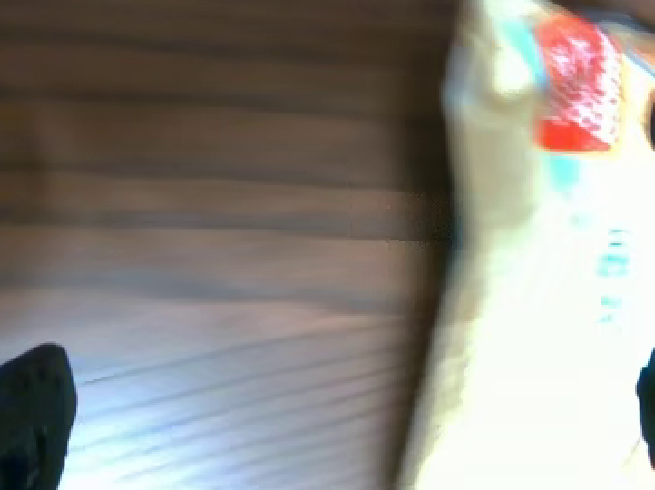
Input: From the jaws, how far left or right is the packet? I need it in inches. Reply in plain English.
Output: Seen from the wrist camera, the packet is offset from the fingertips by 2.2 in to the right.
